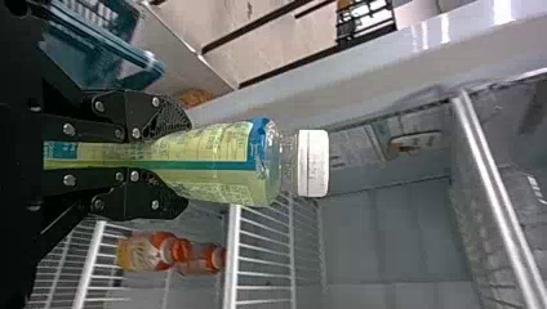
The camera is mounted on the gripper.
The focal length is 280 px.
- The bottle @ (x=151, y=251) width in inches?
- 2.4 inches.
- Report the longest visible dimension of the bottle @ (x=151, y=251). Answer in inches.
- 4.7 inches.
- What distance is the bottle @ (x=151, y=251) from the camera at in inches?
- 18.2 inches.
